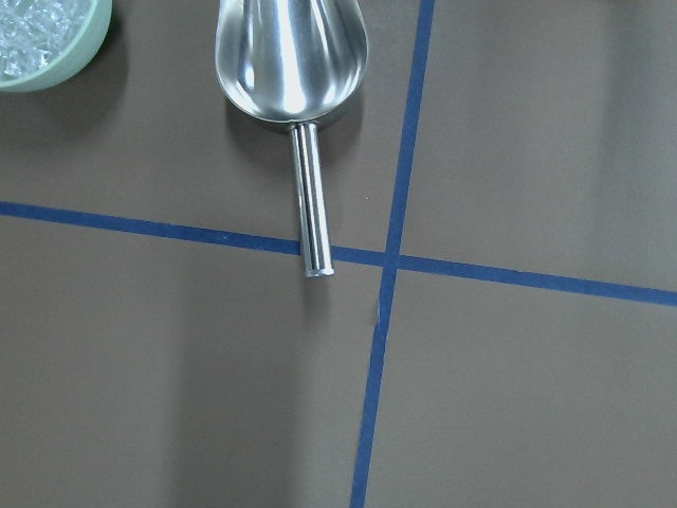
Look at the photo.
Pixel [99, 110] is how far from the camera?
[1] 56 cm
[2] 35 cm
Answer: [2] 35 cm
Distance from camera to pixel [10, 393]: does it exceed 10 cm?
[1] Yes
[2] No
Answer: [1] Yes
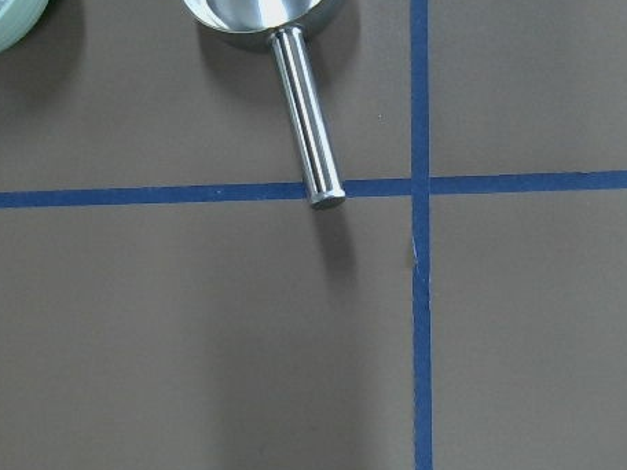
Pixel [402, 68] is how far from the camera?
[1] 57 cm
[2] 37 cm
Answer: [2] 37 cm
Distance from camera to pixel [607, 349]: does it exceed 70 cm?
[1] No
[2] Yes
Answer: [1] No
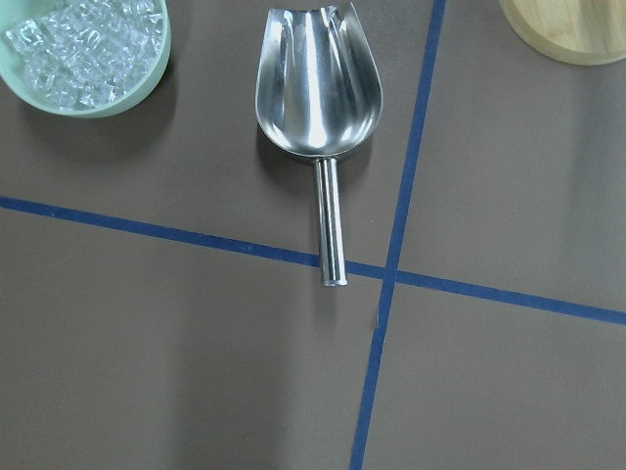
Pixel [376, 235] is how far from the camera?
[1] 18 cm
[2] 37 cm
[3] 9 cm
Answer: [2] 37 cm
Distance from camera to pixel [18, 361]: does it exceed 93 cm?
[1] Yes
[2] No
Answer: [2] No
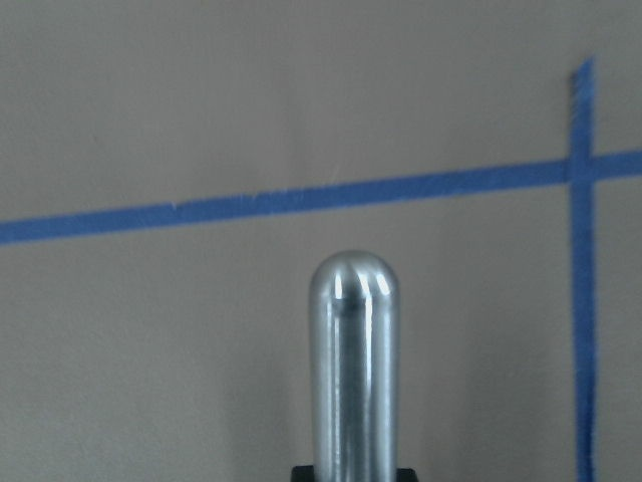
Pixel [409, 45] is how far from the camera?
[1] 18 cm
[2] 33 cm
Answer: [1] 18 cm
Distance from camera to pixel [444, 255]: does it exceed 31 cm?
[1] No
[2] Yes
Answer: [1] No
